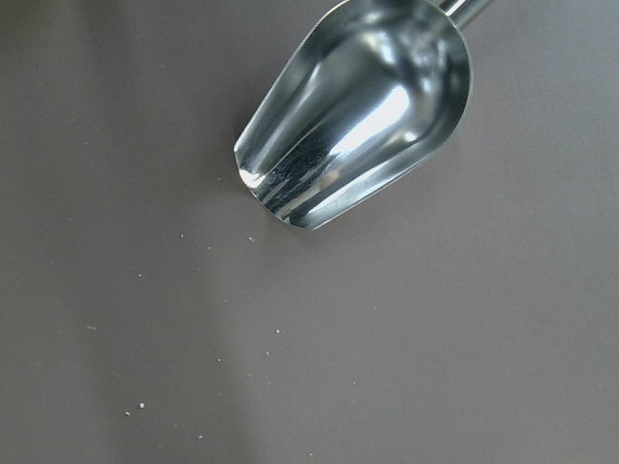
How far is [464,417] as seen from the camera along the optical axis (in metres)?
0.33

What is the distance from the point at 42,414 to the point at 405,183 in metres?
0.28

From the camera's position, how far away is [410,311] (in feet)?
1.06

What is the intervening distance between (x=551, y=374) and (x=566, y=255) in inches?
3.10

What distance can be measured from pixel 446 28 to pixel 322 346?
0.661 feet

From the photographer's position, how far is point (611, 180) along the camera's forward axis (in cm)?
32.0

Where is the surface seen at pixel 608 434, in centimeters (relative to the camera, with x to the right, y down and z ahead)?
(19.9, 13.4, 33.2)

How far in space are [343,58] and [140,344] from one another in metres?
0.22

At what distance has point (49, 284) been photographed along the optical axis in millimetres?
319

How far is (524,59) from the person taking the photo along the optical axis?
1.030 ft

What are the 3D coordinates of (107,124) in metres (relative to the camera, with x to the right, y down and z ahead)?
(-0.126, -0.067, 0.312)

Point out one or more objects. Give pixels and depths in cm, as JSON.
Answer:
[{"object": "metal scoop", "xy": [357, 103], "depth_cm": 29.1}]

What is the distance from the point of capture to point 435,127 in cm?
28.7

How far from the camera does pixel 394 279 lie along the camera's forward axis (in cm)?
32.2

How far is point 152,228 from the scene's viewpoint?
1.042ft
